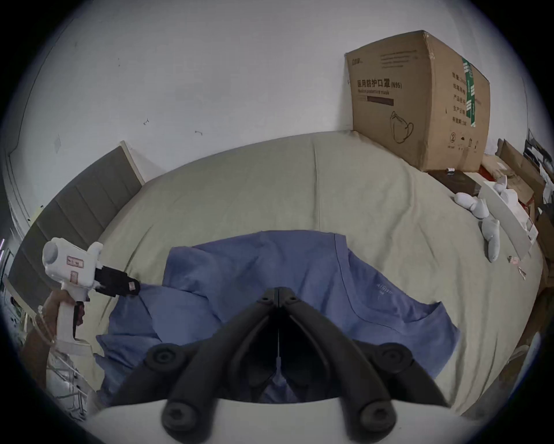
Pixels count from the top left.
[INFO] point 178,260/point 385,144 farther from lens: point 385,144
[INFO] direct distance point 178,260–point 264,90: 89 cm
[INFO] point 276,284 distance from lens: 22 cm
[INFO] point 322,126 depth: 84 cm
